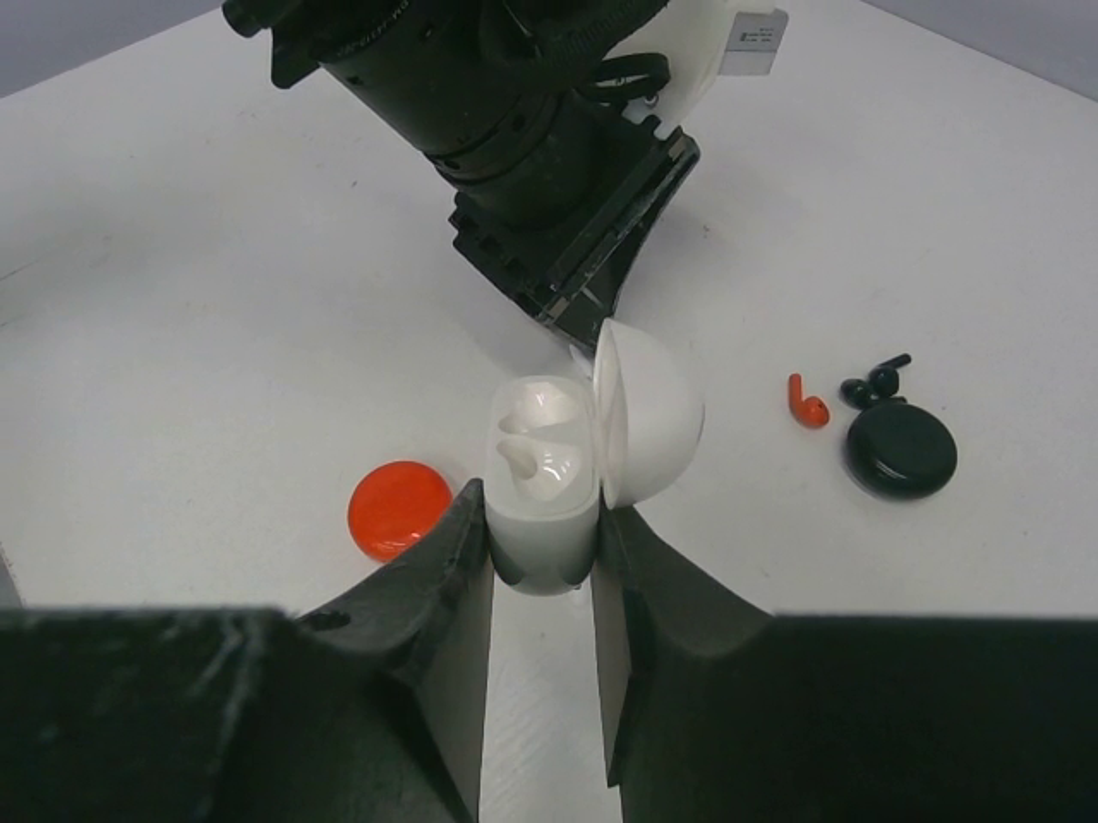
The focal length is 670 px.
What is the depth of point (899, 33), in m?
0.522
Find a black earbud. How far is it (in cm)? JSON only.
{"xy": [863, 395], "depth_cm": 33.8}
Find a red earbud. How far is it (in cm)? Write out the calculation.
Pixel: (810, 410)
Opposite edges: (788, 386), (823, 426)
Size in pixels = √((823 − 788)² + (426 − 386)²) = 53 px
Actual size ≈ 2.8 cm
Depth = focal length × actual size / size in pixels = 670 × 2.8 / 53 = 35.4 cm
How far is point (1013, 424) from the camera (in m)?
0.334
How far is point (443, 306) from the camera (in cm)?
39.0
